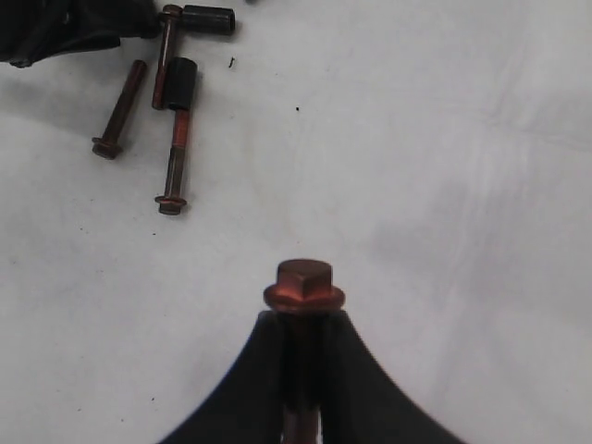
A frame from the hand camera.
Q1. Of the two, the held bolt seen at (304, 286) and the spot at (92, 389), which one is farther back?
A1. The spot at (92, 389) is further.

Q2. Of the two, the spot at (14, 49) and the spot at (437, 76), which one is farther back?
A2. The spot at (437, 76) is further.

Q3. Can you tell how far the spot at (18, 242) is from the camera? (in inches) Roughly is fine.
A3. About 13 inches.

